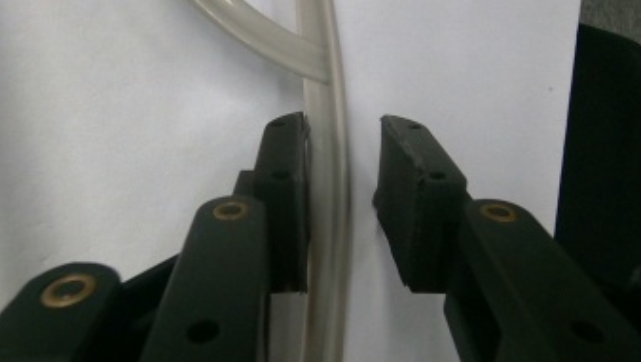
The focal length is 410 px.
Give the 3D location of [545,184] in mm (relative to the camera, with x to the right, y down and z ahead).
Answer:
(65, 1, 118)

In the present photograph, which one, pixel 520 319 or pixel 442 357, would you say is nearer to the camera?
pixel 520 319

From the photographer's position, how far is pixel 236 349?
0.048 m

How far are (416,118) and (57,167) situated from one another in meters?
0.094

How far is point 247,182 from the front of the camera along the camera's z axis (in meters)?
0.087

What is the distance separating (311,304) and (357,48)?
0.071m

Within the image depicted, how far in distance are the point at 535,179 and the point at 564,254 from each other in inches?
2.38

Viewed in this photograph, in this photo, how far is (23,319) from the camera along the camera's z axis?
52mm

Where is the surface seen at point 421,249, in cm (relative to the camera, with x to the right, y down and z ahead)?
(2.0, 1.3, 7.9)

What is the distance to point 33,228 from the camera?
97 millimetres

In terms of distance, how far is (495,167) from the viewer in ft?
0.384

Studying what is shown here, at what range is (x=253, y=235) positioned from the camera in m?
0.068

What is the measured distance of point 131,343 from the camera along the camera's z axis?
2.41 inches

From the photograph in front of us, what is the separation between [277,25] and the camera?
105 millimetres

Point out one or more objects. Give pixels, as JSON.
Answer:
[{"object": "hanger", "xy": [329, 181]}]

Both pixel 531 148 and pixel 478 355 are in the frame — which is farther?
pixel 531 148

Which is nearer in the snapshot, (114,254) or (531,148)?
(114,254)

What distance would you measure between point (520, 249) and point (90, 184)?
9.6 centimetres
